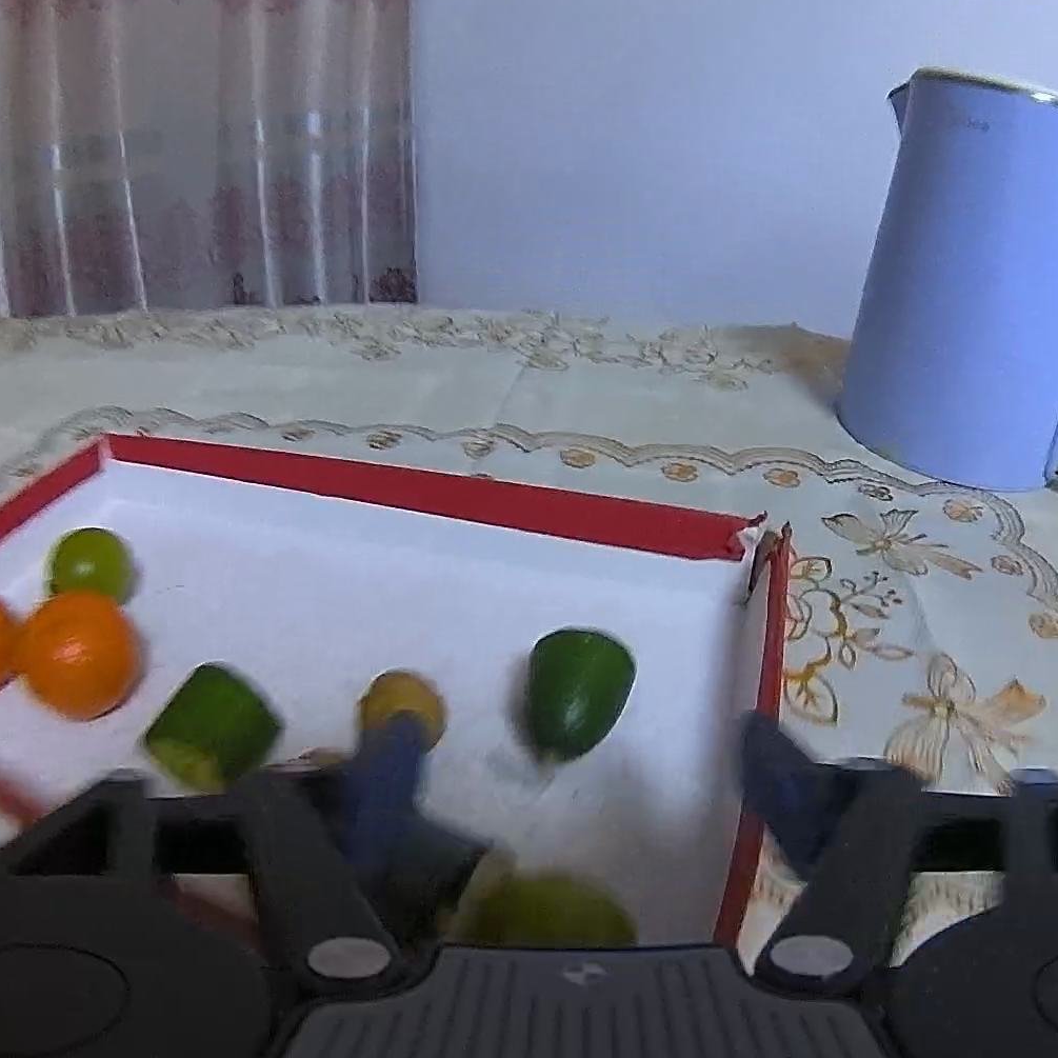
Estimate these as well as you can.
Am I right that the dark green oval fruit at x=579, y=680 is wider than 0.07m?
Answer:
no
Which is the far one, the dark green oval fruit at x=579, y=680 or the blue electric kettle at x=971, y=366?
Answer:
the blue electric kettle
